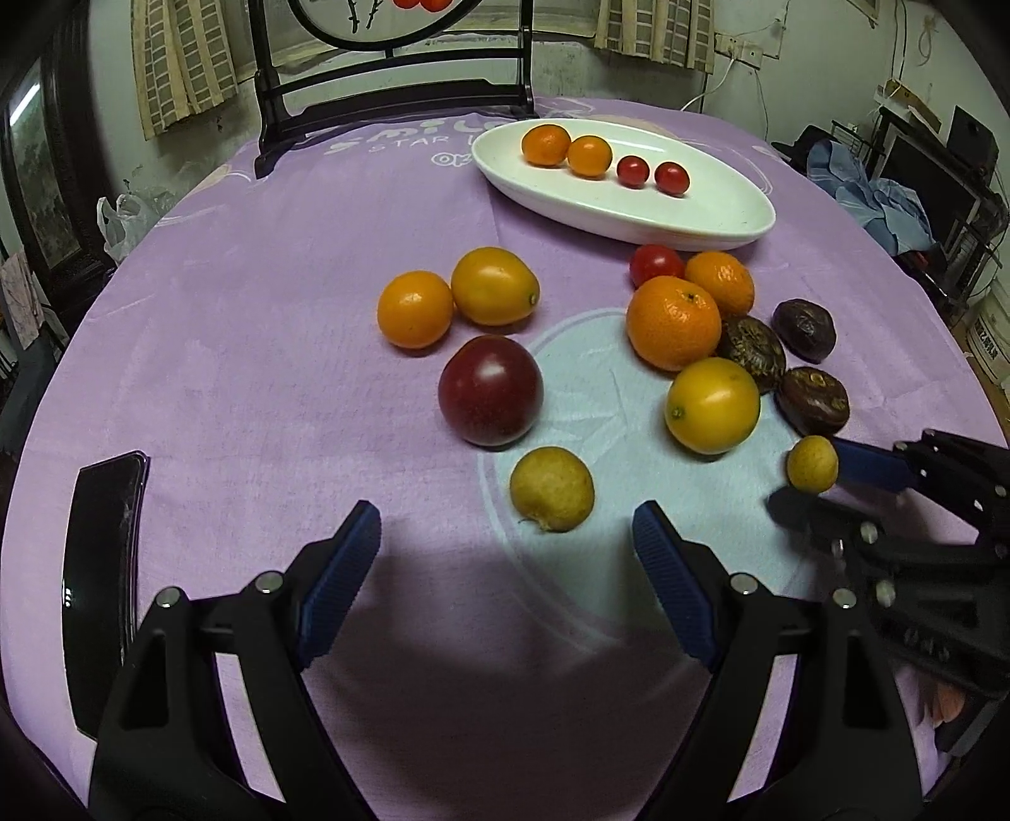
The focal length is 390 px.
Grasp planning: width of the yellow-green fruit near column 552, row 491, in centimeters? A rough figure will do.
3 centimeters
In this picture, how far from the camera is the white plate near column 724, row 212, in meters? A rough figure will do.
0.27 meters
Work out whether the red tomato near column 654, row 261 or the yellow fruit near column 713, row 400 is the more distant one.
the red tomato
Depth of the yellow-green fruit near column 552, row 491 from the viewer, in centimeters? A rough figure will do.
12 centimeters
